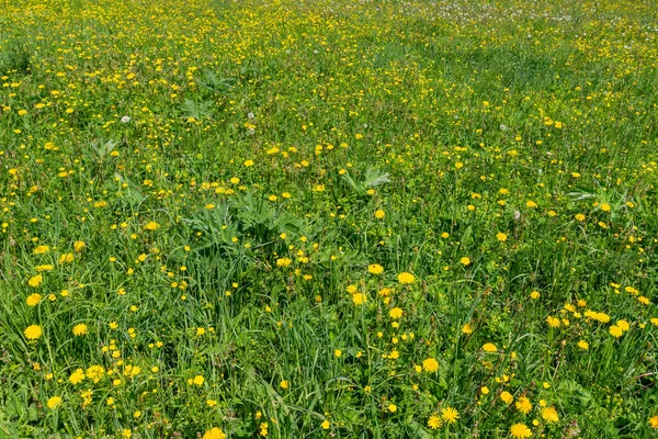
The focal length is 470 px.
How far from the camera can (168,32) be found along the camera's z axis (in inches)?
335

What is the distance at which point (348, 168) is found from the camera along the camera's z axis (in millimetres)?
4664

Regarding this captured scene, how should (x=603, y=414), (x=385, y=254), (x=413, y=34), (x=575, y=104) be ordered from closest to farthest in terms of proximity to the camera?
(x=603, y=414) < (x=385, y=254) < (x=575, y=104) < (x=413, y=34)

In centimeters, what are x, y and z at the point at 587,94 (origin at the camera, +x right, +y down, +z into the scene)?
(390, -188, 704)

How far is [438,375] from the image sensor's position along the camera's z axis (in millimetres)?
2555

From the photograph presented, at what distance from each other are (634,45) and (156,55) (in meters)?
9.52

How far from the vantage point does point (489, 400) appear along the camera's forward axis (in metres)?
2.39

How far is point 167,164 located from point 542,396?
379 cm

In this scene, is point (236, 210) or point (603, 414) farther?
point (236, 210)

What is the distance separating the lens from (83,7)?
1030 cm

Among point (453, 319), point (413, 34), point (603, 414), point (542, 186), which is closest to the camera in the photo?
point (603, 414)

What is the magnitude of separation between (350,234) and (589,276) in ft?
5.87

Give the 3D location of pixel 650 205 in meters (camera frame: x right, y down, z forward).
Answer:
(2.95, -0.13, 4.28)

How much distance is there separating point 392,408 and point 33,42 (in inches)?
316

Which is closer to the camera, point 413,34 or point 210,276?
point 210,276

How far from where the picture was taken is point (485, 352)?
8.46 feet

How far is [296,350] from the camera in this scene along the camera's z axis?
2.54m

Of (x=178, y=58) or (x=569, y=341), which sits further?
(x=178, y=58)

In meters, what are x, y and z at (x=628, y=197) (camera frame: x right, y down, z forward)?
(2.68, -0.20, 4.17)

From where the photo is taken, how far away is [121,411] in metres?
2.34

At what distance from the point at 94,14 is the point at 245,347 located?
9459 millimetres

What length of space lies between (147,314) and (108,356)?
417 mm

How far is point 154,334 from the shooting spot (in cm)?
274
